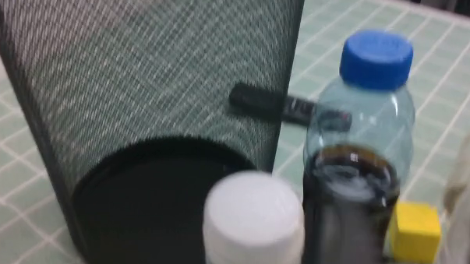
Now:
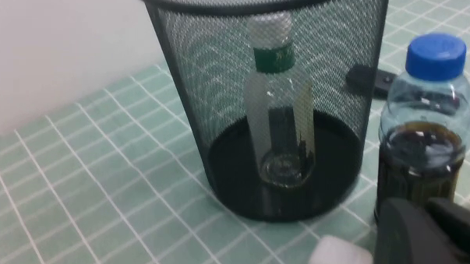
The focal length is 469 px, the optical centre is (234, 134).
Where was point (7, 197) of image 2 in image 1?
out of view
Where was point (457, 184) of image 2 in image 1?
hidden
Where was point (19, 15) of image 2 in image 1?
out of view
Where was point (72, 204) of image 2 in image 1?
out of view
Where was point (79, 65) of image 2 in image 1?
out of view
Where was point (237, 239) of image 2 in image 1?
out of view
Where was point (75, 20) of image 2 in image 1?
out of view
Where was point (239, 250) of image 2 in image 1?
out of view
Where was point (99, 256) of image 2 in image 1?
out of view
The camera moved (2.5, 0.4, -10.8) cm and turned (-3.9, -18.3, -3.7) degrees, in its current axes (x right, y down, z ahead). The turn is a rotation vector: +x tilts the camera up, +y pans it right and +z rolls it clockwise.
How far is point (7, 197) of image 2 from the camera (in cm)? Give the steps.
Match in image 1: out of view, so can't triangulate
Depth ≈ 59.5 cm
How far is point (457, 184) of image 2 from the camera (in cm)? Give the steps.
Match in image 1: hidden, so can't triangulate
Depth ≈ 49.0 cm
